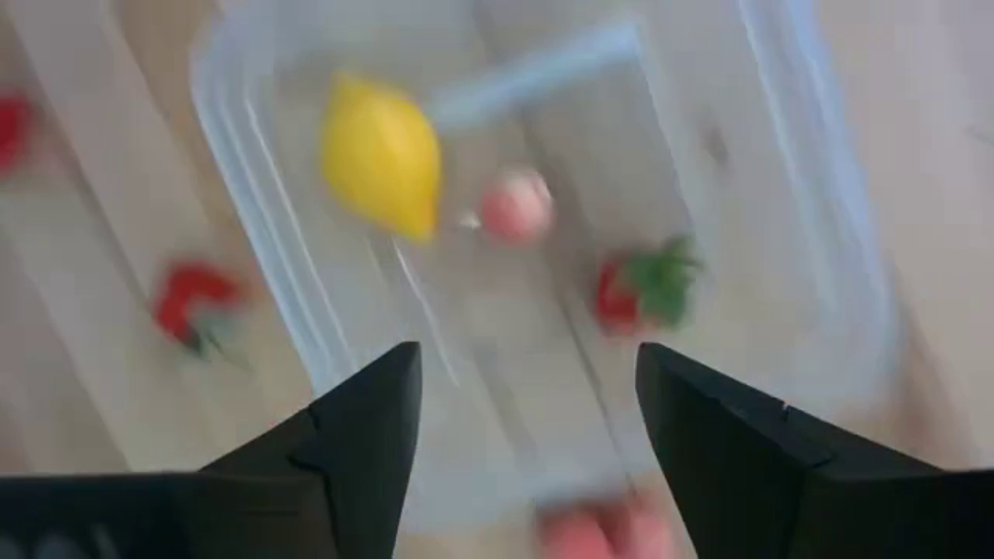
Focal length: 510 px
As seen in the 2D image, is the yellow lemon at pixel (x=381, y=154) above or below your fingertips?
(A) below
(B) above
B

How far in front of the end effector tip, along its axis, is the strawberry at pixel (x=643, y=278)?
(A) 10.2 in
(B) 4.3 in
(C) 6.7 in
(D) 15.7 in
B

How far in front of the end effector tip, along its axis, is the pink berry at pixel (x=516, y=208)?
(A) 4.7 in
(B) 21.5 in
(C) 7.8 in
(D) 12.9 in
A

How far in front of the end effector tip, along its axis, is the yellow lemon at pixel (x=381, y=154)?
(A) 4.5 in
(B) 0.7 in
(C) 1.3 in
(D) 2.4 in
A

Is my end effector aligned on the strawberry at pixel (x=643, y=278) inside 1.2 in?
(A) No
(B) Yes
A

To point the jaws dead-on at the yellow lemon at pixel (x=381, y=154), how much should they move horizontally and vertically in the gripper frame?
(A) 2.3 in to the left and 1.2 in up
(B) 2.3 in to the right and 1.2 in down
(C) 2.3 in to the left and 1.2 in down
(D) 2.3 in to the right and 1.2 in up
A

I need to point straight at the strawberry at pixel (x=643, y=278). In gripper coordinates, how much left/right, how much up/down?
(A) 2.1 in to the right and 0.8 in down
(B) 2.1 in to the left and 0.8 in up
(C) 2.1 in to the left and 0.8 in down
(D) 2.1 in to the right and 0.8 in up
A

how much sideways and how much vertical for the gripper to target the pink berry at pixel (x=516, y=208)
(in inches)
0.1 in to the left and 0.3 in up.

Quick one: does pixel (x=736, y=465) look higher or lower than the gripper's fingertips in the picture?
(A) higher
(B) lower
B

